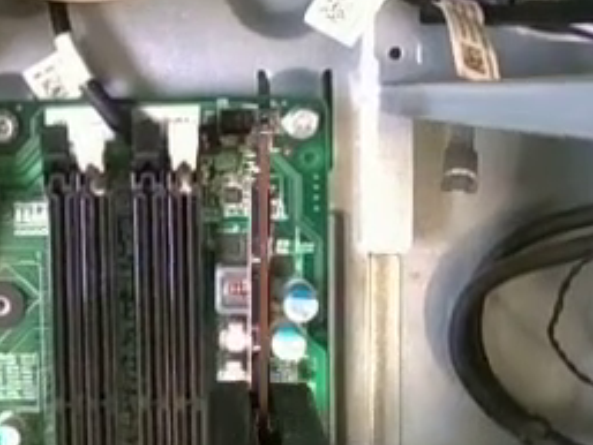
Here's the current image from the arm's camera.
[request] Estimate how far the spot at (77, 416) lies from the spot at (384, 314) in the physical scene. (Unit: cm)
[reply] 8.2 cm
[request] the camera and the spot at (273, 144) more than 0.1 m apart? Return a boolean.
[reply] true
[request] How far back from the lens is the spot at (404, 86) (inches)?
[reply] 7.8 in
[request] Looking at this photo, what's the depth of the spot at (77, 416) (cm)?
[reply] 21.8 cm
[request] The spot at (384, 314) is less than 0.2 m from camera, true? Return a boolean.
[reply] false
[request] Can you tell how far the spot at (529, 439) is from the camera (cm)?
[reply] 24.1 cm
